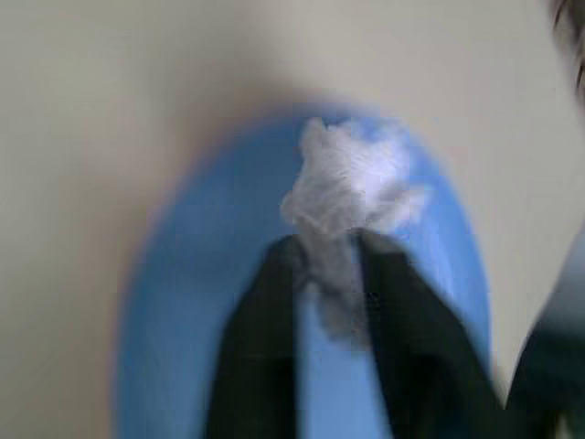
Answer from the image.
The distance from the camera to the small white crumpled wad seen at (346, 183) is 109 millimetres.
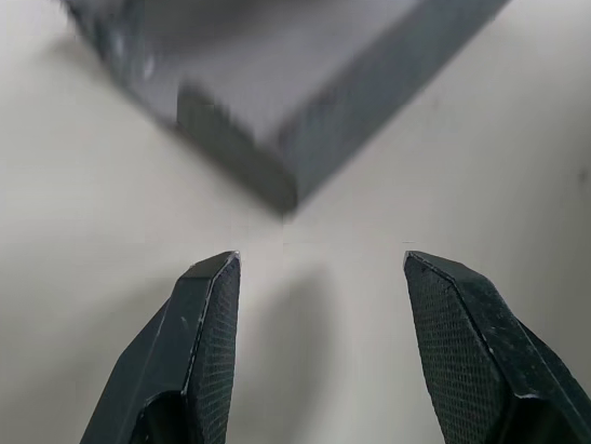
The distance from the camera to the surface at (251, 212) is 142 millimetres.
